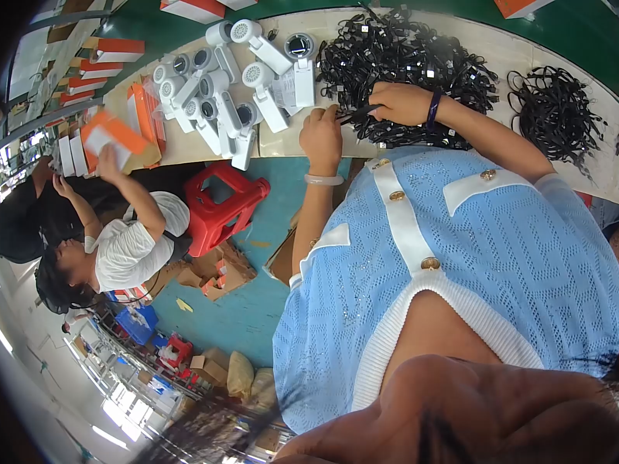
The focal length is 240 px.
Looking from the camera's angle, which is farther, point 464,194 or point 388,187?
point 388,187

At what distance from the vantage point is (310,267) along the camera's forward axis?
0.281m

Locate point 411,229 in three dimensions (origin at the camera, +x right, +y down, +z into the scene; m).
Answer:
(0.091, -0.002, 0.199)

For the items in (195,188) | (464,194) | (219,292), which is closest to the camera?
(464,194)

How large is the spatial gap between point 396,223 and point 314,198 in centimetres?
22.4

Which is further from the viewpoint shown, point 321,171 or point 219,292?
point 219,292

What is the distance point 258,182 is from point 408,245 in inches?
50.09

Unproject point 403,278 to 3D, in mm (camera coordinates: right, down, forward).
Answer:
(82, 41, 195)

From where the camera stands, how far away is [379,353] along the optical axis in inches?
6.54

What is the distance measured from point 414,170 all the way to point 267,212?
4.448 feet

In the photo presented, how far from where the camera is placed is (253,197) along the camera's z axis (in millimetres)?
1327

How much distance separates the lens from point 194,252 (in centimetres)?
109.8

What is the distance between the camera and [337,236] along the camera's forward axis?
26.1 cm

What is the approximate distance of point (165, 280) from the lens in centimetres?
174.1

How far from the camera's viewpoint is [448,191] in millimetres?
198

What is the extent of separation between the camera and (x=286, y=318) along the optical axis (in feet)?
0.885

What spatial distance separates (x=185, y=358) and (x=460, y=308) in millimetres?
3633

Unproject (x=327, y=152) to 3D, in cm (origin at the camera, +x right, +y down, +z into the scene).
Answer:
(3.0, -13.7, 39.7)

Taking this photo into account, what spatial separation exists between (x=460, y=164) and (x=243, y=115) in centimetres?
43.2

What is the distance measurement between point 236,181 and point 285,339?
3.817ft

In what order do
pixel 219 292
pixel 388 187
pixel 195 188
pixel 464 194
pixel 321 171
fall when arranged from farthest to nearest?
1. pixel 219 292
2. pixel 195 188
3. pixel 321 171
4. pixel 388 187
5. pixel 464 194

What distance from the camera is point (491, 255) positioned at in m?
0.155
